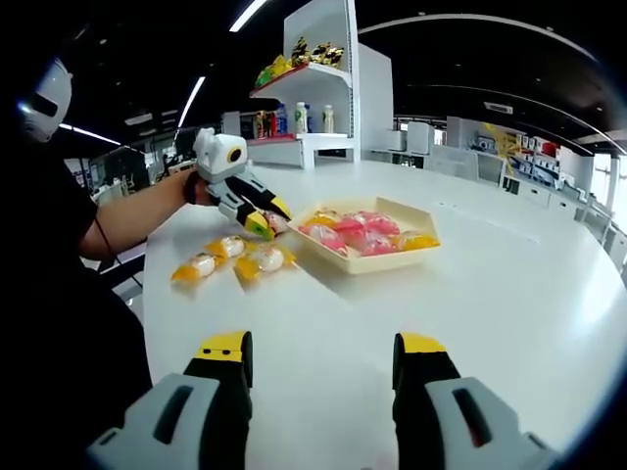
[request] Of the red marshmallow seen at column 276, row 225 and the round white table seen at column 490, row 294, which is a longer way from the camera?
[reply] the red marshmallow
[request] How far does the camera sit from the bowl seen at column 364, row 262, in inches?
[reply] roughly 8in
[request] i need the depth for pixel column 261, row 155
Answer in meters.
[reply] roughly 1.14m
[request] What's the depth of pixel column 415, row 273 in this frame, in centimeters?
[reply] roughly 22cm
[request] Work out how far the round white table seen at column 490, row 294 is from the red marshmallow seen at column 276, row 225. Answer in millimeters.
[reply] roughly 295mm
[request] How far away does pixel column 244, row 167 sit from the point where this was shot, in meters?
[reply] roughly 0.32m
